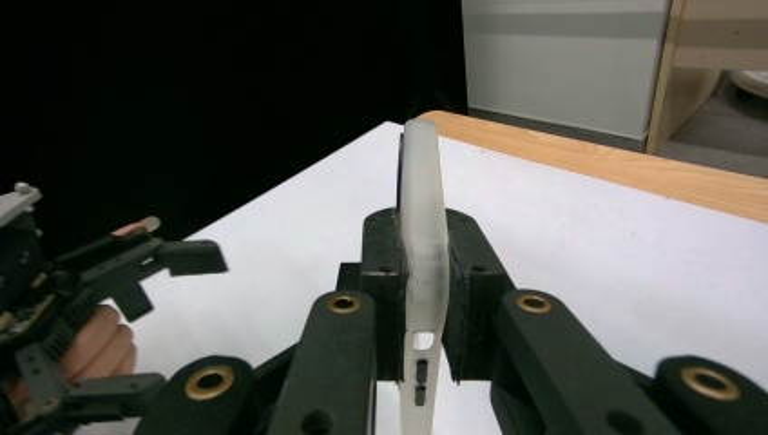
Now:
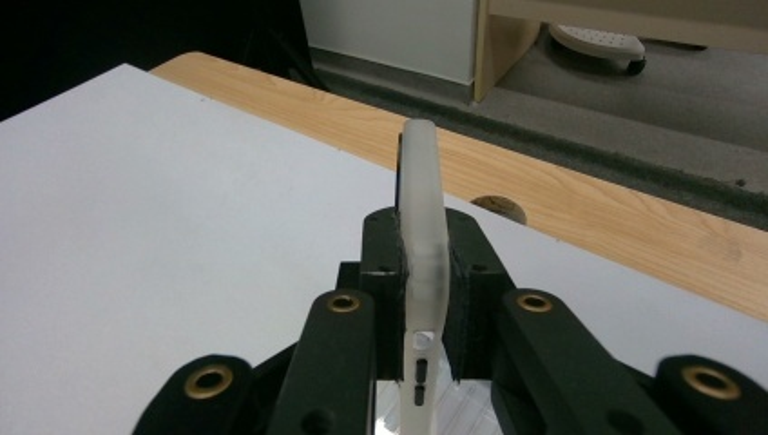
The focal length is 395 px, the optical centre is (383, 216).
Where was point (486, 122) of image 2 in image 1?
hidden
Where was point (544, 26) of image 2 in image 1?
[724, 74]
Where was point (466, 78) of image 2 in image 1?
[639, 133]
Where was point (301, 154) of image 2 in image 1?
[621, 201]
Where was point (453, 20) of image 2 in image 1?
[629, 75]
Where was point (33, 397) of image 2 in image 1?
[466, 406]
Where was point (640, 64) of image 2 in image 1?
out of view
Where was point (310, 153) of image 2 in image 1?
[630, 200]
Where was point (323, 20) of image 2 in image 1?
[479, 82]
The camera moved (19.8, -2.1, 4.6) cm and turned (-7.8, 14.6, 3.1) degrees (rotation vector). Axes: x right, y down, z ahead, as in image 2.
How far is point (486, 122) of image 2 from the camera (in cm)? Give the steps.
Match in image 1: hidden, so can't triangulate
Depth ≈ 141.1 cm
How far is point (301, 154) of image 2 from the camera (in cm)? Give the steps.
Match in image 1: (621, 201)
Lens distortion: small
Without the rotation = (621, 201) rotated by (7.8, -14.6, -3.1) degrees = (500, 142)
Shift in x = 500 - 301 = 199 px
Pixels from centre = 500 - 383 = 117 px
Depth = (focal length * move right - pixels from centre * move ahead) / shift = (395 * 19.8 - 117 * 4.6) / 199 = (7821 - 538.2) / 199 = 7282.8 / 199 = 36.6 cm
